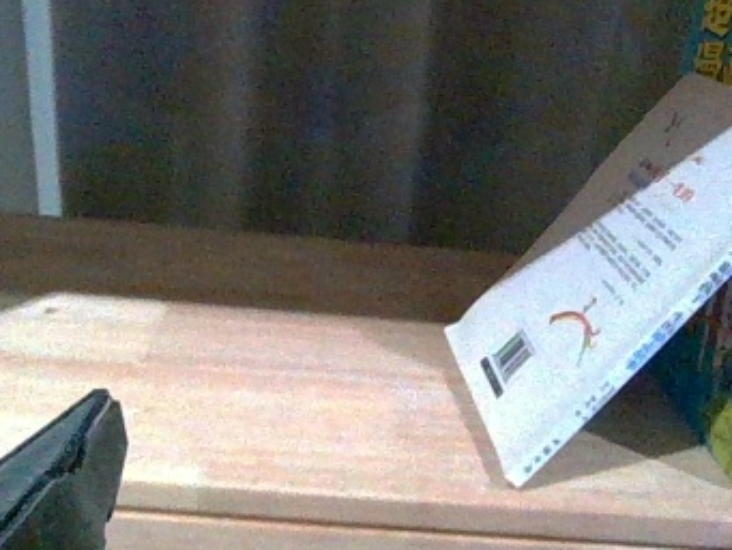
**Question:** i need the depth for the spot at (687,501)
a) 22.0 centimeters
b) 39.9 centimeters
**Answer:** b) 39.9 centimeters

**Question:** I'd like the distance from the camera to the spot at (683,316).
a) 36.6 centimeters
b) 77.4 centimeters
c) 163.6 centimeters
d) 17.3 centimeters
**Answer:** a) 36.6 centimeters

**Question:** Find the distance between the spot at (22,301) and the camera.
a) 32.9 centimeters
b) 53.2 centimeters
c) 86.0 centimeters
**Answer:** b) 53.2 centimeters

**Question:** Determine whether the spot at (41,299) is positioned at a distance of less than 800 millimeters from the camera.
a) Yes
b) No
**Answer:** a) Yes

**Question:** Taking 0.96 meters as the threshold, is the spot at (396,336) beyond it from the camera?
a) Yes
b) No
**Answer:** b) No

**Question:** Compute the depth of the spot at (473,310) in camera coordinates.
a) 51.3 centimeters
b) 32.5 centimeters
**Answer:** a) 51.3 centimeters

